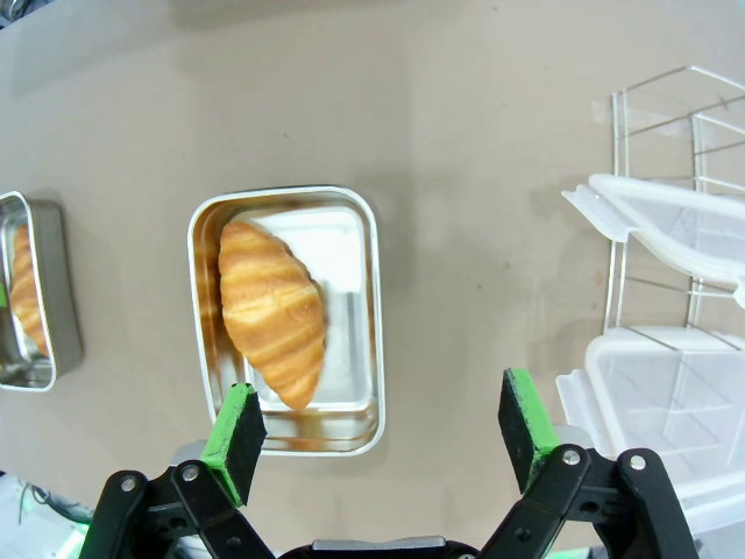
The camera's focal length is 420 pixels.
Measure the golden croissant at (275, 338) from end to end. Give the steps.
Actual span ≈ 12.2 cm
Edge pixels: (265, 232), (281, 398)
Span in pixels = √((281 - 265)² + (398 - 232)²) = 167 px
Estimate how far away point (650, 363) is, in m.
0.308
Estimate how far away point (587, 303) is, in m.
0.310
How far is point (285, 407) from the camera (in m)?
0.338
